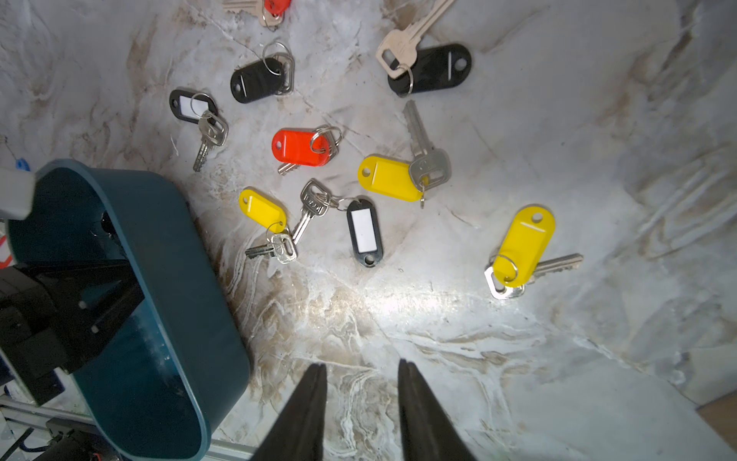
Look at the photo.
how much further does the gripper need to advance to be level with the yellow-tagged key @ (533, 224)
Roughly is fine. About 3 inches.
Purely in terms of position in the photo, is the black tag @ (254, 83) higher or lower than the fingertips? Higher.
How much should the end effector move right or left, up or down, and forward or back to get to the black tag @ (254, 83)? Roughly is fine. Left 3 inches, up 4 inches, forward 6 inches.
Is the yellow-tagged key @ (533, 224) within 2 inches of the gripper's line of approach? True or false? False.
